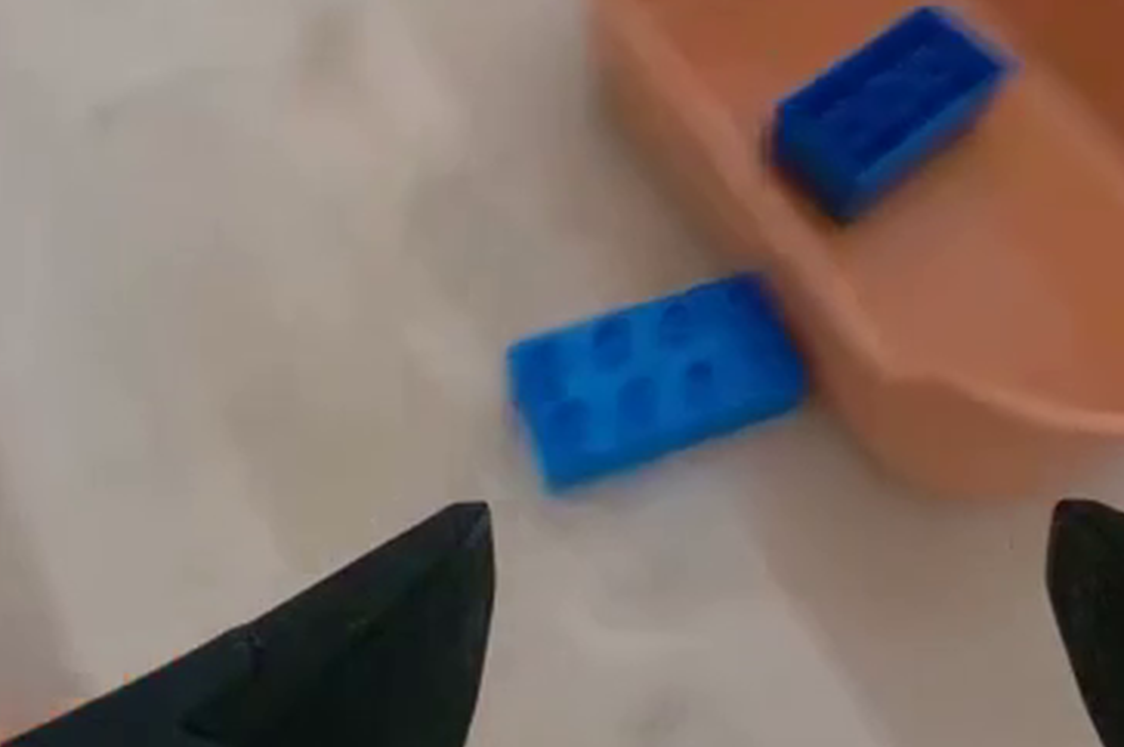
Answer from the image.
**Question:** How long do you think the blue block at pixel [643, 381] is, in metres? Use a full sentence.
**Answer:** The physical length of the blue block at pixel [643, 381] comes to roughly 0.062 meters.

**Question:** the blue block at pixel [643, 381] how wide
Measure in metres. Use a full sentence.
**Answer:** For the blue block at pixel [643, 381], the width is 0.034 meters.

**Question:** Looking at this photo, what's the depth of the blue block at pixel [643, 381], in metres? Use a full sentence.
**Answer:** The blue block at pixel [643, 381] appears at a camera distance of 0.225 meters.

